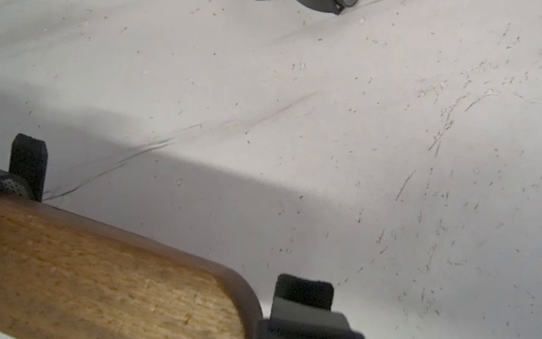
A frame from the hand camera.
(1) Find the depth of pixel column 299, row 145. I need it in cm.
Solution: 26.7 centimetres.
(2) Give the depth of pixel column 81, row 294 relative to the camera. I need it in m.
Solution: 0.173 metres.
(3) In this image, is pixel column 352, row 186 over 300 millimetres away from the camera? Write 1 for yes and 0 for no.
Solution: 0
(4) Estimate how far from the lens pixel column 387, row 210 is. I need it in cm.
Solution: 24.7 centimetres.
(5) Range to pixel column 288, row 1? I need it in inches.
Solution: 11.9 inches.
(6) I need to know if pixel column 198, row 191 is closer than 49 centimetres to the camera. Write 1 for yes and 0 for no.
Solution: 1
